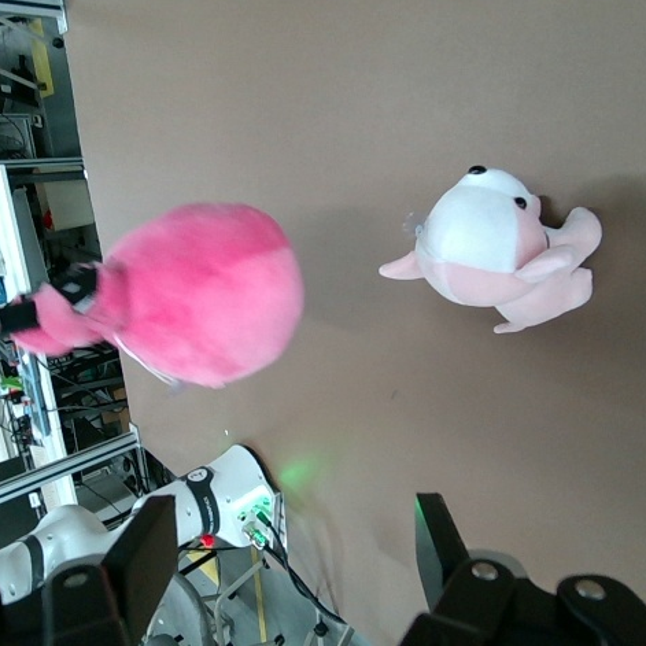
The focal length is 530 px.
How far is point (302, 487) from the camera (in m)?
0.978
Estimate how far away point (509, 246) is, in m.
0.401
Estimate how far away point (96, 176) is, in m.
1.343
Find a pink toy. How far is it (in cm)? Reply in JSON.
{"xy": [486, 254], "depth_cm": 40.5}
